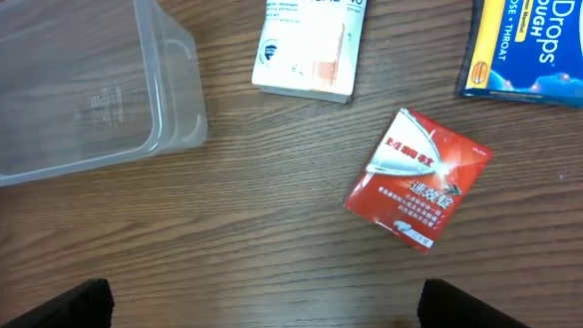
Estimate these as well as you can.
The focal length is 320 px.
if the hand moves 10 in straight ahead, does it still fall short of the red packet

No.

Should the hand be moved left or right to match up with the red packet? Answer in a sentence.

Relative to my fingers, the red packet is on my right.

